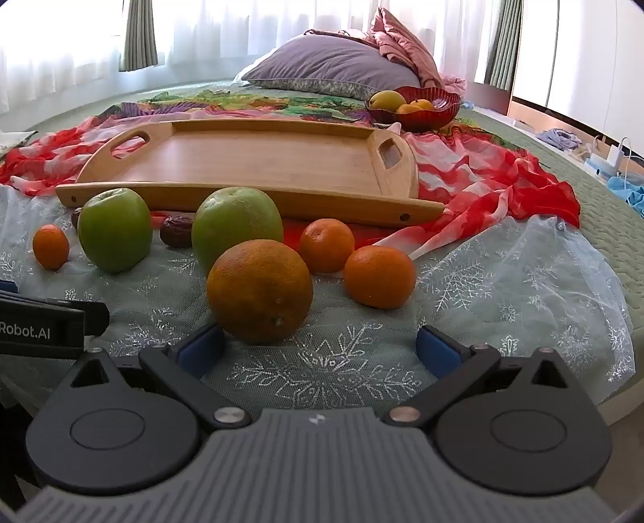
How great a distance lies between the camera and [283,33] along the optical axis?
133.3 centimetres

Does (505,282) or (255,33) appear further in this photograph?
(255,33)

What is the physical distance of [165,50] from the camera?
1343 millimetres

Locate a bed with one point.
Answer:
[597, 209]

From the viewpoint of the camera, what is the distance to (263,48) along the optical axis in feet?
4.562

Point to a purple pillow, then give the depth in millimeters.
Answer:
(326, 64), 883 millimeters

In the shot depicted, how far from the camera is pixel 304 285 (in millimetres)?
132

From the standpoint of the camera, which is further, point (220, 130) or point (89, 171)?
point (220, 130)

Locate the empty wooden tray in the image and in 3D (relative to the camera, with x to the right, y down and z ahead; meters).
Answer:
(250, 160), at (-0.074, -0.104, 0.312)

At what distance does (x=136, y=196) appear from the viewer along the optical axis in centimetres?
17.1

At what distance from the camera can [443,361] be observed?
0.336 feet

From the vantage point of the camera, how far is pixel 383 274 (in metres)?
0.149

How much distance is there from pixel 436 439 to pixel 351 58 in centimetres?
109.8

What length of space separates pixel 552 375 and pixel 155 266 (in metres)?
0.208

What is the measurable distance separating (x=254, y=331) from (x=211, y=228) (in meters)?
0.063

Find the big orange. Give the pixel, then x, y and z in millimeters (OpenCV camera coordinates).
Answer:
(259, 291), at (-24, 14, 122)

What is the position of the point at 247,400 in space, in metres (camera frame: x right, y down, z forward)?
(-0.029, 0.059, 0.112)

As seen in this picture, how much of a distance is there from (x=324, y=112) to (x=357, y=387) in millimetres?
578

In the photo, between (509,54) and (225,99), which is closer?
(225,99)

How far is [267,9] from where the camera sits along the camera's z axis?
123.4 centimetres

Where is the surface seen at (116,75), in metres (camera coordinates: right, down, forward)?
(-1.198, -1.071, 1.237)
